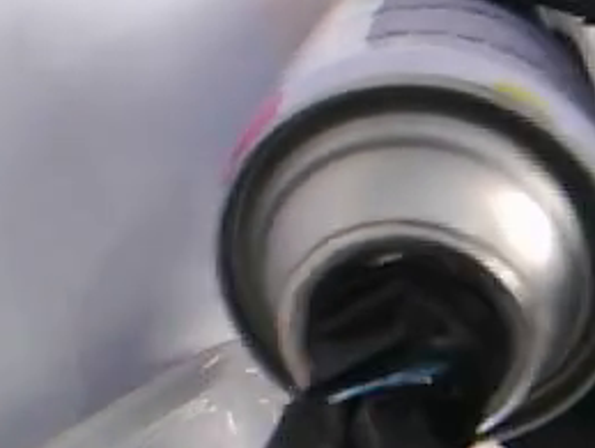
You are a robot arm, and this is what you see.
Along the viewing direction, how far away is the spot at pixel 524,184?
141 mm.
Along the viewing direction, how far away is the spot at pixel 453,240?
136 mm.
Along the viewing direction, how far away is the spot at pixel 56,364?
227 mm.
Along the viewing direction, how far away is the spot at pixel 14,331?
219 mm.
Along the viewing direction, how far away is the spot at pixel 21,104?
216 mm.
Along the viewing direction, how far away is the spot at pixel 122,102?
236 mm.
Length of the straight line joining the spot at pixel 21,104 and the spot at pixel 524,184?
111 mm.
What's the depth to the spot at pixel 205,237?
257 mm.
